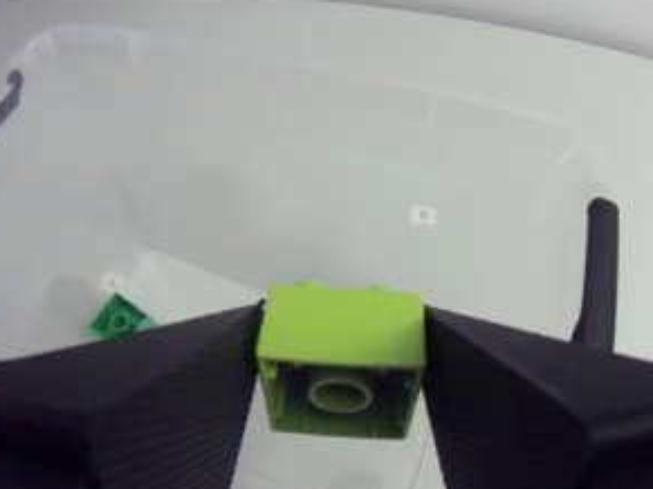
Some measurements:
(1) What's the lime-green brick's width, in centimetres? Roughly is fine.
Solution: 4 cm
